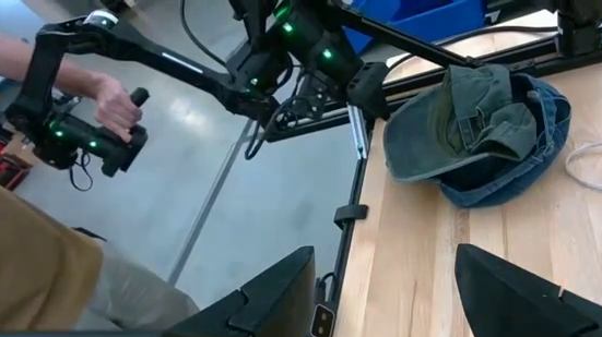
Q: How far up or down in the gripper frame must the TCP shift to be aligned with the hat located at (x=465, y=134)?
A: Down 38 mm
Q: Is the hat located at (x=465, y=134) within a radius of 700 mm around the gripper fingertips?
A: Yes
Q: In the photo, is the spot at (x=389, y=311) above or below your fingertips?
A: Below
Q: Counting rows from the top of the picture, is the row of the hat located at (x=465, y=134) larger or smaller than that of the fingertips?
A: Smaller
